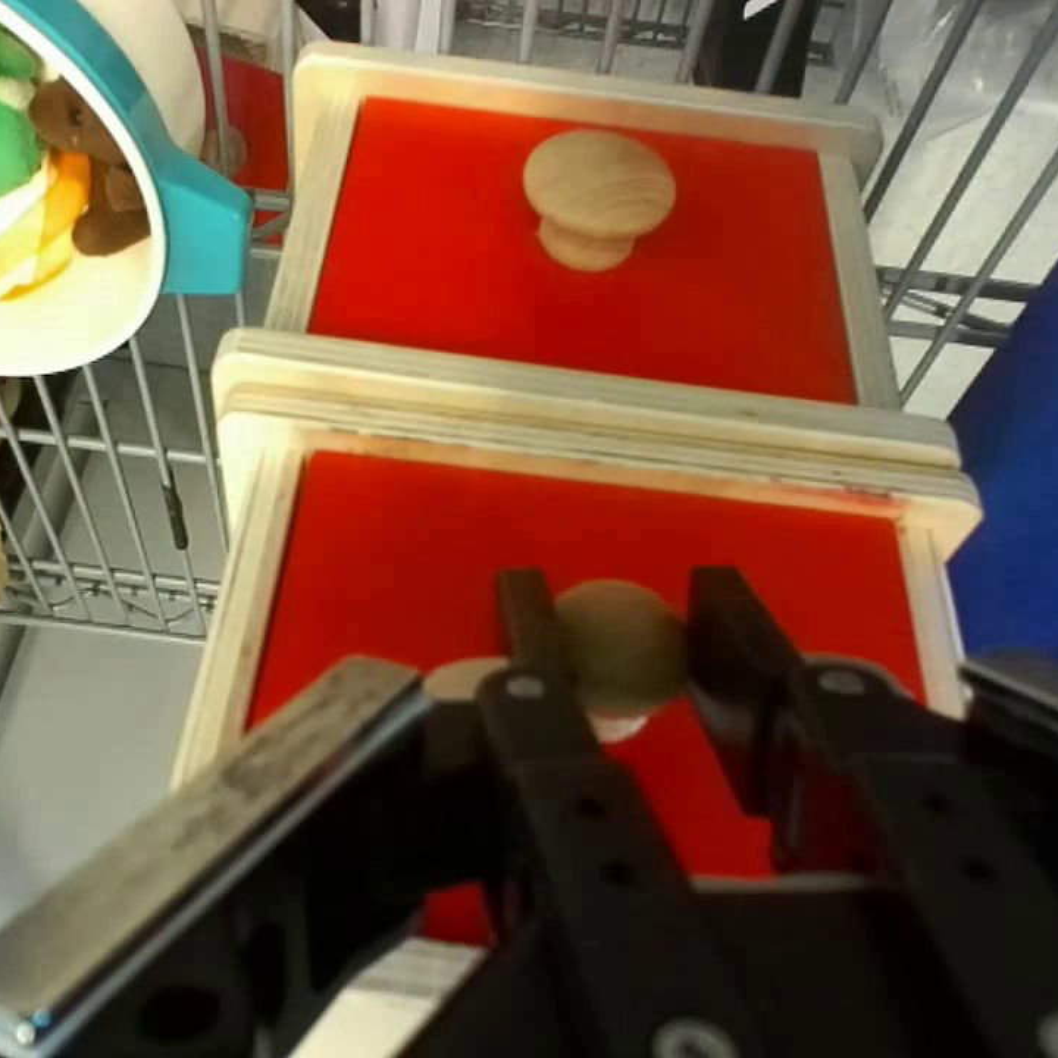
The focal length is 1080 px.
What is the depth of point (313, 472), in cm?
20.2
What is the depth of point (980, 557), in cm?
29.1
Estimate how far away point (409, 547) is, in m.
0.194
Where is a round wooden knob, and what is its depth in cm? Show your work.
Pixel: (600, 181)
Opposite edges: (542, 243), (639, 143)
Size in pixels = sqrt((639 - 542)^2 + (243 - 143)^2) = 139 px
Physical size ≈ 3.0 cm
Depth = focal length * physical size / size in pixels = 1080 * 3.0 / 139 = 23.3 cm
